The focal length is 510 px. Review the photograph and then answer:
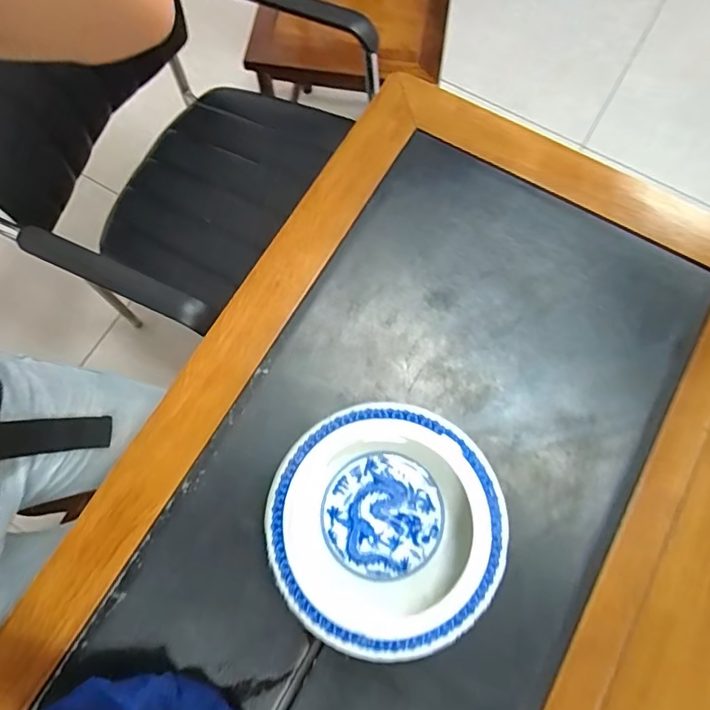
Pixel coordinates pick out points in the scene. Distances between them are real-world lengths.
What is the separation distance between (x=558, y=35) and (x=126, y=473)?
164.3 cm

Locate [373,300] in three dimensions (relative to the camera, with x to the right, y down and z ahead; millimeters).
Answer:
(19, -57, 535)

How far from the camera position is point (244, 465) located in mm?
484

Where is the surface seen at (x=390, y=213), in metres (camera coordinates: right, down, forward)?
(0.039, -0.158, 0.568)

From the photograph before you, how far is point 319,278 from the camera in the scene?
0.54 metres

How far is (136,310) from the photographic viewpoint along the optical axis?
1.22m

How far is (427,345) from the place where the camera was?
52.5cm

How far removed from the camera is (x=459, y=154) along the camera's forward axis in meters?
0.58

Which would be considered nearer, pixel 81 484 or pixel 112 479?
pixel 112 479

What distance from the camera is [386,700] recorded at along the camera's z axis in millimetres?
439

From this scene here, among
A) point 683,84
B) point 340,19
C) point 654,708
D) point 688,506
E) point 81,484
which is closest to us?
point 654,708

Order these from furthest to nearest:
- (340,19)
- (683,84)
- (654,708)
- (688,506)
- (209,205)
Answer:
1. (683,84)
2. (209,205)
3. (340,19)
4. (688,506)
5. (654,708)

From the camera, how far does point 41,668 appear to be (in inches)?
17.08

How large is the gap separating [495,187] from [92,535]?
54.1cm

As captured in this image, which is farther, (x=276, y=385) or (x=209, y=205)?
(x=209, y=205)

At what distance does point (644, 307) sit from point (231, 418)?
431 mm

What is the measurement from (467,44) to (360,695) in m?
1.75

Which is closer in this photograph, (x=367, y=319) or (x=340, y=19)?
(x=367, y=319)

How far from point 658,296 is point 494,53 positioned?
1342mm

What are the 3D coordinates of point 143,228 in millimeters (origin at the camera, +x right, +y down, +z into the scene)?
(-345, -206, 834)

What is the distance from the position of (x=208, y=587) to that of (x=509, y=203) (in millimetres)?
497

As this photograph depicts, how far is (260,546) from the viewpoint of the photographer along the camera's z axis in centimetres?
47.5

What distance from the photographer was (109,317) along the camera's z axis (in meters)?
1.40
